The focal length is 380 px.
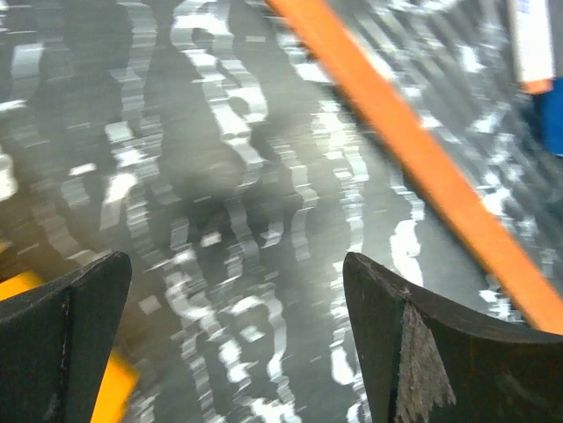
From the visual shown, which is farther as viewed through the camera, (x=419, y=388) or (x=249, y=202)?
(x=249, y=202)

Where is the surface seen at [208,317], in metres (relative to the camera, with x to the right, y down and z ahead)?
(-0.048, 0.069, 0.243)

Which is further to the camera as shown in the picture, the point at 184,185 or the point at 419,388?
the point at 184,185

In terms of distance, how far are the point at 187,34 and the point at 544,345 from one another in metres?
0.225

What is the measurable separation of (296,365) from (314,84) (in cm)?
17.8

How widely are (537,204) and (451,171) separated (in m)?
0.070

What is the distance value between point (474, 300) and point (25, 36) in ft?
1.050

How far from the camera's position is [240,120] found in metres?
0.227

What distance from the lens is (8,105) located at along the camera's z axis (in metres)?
0.217

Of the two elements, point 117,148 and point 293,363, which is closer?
point 117,148

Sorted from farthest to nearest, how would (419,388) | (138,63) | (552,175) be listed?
(552,175) > (138,63) > (419,388)

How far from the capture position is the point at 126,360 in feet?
0.801

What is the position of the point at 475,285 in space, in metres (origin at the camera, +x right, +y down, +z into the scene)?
(0.123, 0.048, 0.251)

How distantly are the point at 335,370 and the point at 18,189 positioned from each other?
0.234 meters

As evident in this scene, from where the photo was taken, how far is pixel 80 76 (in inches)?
8.57

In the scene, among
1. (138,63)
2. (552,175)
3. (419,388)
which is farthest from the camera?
(552,175)

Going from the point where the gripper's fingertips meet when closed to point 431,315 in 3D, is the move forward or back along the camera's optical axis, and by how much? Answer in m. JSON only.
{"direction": "back", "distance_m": 0.064}

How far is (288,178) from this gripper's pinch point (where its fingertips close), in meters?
0.097

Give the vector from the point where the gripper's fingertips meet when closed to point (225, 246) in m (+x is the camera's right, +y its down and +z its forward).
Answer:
(-0.017, 0.003, 0.089)

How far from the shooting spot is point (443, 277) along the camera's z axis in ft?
0.817

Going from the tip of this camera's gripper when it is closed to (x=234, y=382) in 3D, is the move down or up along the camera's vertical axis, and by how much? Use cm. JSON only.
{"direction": "down", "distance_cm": 9.5}

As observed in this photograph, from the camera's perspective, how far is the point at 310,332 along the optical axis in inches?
9.81

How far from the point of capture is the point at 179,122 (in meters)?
0.225

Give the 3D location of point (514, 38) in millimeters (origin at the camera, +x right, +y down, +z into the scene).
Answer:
(129, -96, 220)

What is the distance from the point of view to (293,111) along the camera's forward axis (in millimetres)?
229

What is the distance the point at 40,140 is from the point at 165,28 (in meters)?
0.102

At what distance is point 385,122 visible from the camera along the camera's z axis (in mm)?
210
